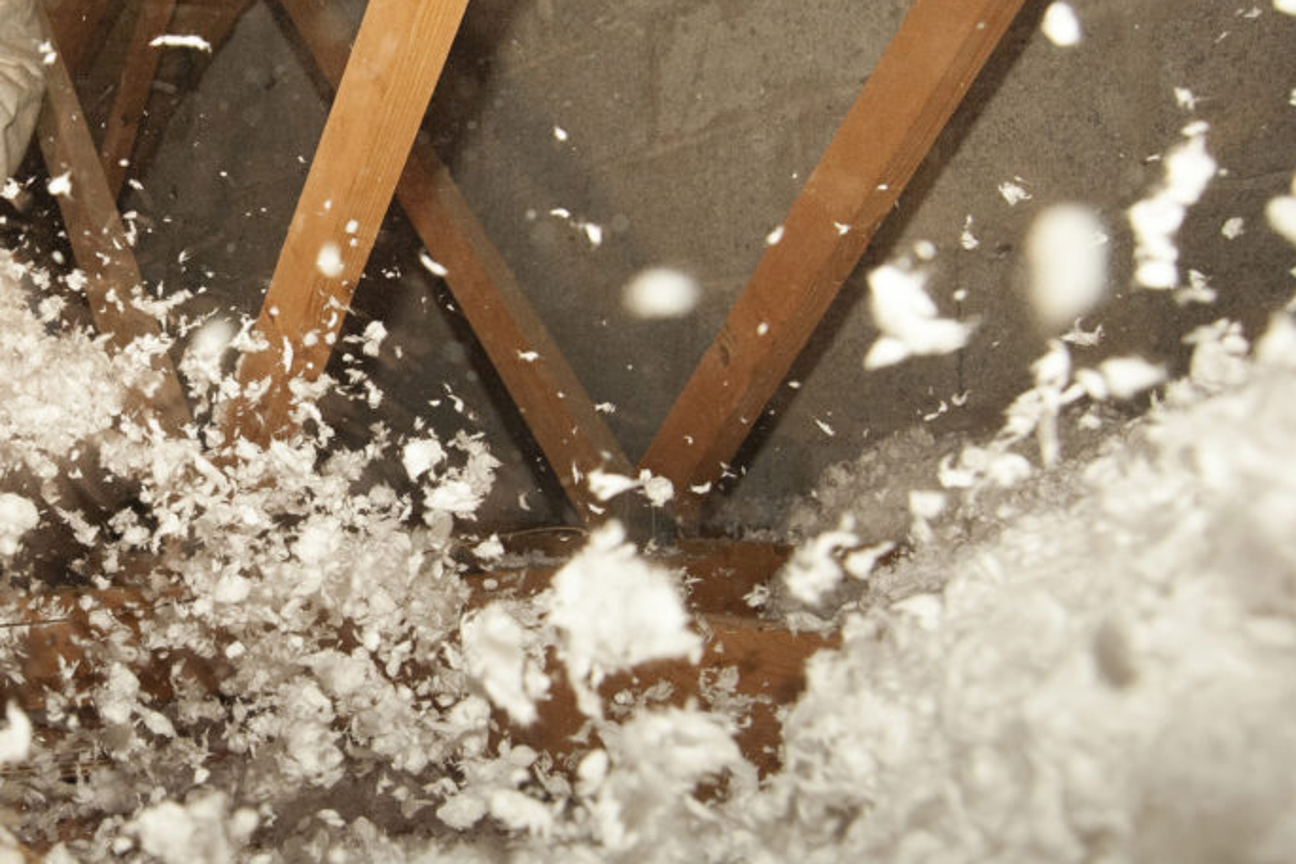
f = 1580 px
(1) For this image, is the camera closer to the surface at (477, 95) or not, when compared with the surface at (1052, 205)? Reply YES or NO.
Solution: NO
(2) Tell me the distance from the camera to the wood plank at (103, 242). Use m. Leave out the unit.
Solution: 2.51
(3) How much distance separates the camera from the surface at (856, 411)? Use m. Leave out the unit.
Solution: 2.29
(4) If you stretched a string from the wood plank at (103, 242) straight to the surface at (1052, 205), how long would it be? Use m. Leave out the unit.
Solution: 1.40
